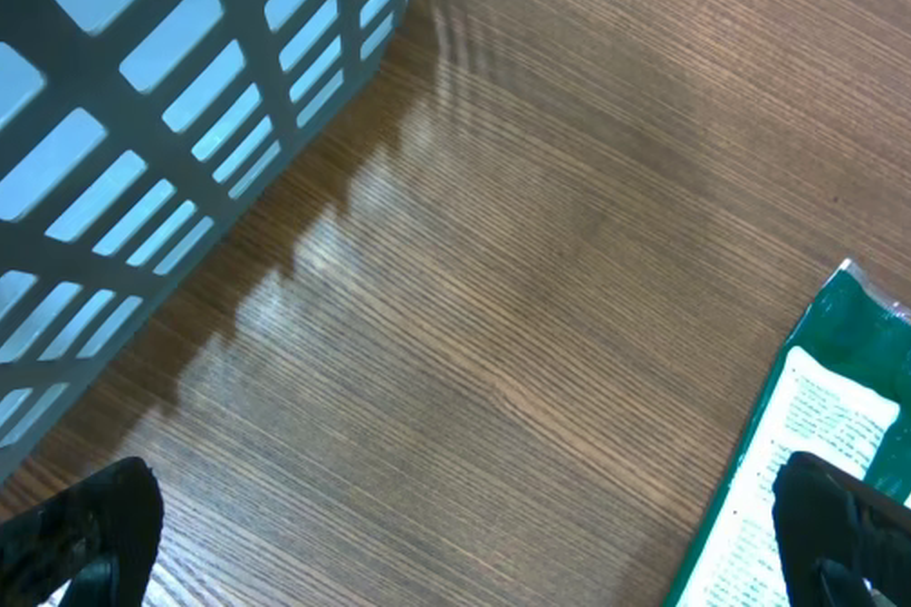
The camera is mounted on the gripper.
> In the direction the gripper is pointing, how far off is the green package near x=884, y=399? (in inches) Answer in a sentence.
The approach-axis offset between the TCP and the green package near x=884, y=399 is 5.4 inches.
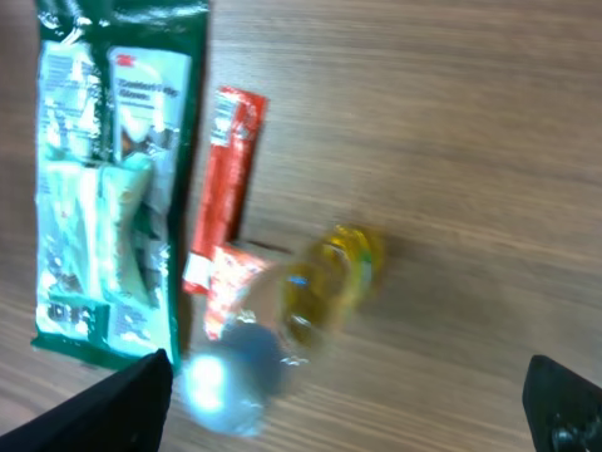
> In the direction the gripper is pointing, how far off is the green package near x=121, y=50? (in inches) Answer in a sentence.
The approach-axis offset between the TCP and the green package near x=121, y=50 is 9.4 inches.
